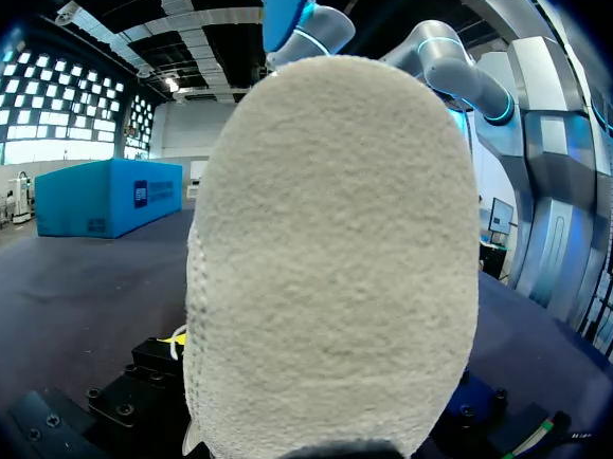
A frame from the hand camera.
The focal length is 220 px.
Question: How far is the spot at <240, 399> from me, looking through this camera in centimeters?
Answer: ~3.6 centimeters

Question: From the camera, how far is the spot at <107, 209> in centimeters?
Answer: ~26.5 centimeters

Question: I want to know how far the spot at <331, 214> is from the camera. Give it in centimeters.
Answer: ~4.0 centimeters

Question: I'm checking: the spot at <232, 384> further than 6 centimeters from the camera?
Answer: No

